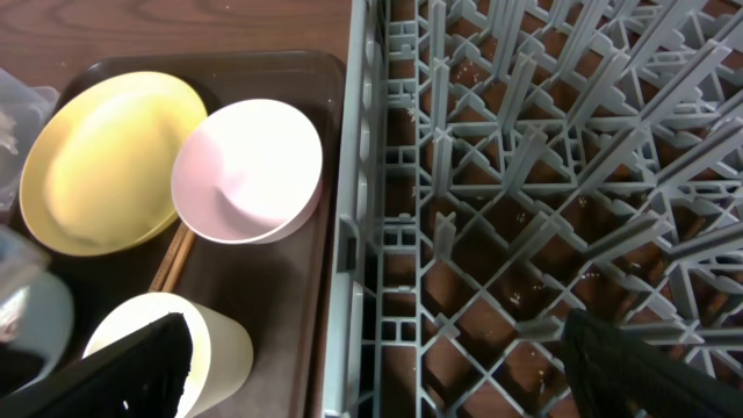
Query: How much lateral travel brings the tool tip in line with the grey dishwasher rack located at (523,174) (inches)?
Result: right: 4.1 in
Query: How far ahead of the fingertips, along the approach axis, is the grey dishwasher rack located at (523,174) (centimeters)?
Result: about 17.2 cm
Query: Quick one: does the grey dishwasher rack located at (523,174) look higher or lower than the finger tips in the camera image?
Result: higher
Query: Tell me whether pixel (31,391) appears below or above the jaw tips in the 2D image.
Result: below
